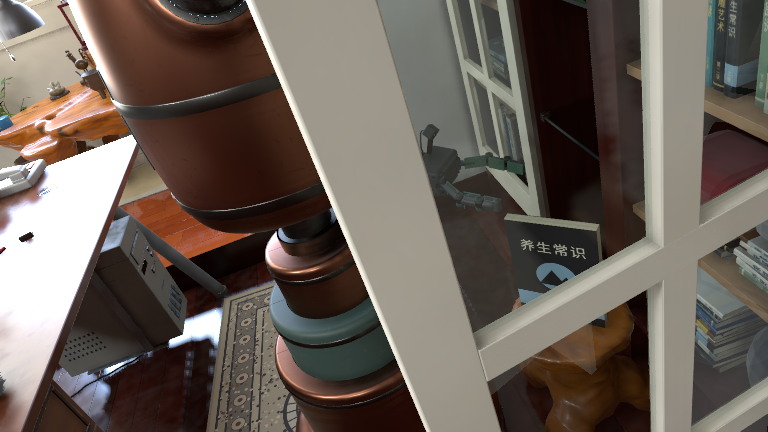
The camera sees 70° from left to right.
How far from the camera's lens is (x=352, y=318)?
3.368 feet

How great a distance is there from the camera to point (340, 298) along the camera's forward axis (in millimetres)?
1028

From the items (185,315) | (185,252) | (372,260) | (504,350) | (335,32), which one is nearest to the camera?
(335,32)

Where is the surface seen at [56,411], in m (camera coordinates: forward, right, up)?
(1.132, -0.674, -0.402)

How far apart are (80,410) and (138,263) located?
678 mm

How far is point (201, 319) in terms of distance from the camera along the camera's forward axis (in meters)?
2.163

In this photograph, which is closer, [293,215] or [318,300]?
[293,215]

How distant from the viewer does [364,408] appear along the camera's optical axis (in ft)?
3.518

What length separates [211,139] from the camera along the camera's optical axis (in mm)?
726

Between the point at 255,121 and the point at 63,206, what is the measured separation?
1083 millimetres

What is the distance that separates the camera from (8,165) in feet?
12.005

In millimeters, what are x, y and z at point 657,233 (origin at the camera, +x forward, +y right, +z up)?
(471, 234, -15)

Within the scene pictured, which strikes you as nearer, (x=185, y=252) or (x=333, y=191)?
(x=333, y=191)

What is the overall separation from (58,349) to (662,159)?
3.388 ft

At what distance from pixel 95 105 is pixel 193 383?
63.83 inches

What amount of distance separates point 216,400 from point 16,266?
2.473 ft

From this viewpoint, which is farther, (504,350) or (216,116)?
(216,116)

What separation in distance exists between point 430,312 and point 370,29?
205mm

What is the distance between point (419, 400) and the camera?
0.438 meters

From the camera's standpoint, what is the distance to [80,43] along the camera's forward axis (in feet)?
10.667

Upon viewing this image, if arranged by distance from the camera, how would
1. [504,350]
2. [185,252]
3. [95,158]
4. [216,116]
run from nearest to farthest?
[504,350] < [216,116] < [95,158] < [185,252]

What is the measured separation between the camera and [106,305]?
6.020ft

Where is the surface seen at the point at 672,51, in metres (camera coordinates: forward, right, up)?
(0.380, 0.199, 0.114)
